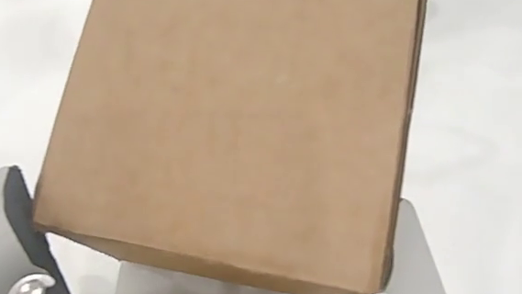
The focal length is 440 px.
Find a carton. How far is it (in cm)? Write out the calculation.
Pixel: (234, 111)
Edge pixels: (82, 31), (413, 91)
Span in pixels = √((413 - 82)² + (91 - 31)²) = 336 px
True span ≈ 8.4 cm
Distance from the camera = focal length × true span / span in pixels = 440 × 8.4 / 336 = 11.0 cm
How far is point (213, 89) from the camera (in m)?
0.106
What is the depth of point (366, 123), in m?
0.103
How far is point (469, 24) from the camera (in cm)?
27.8
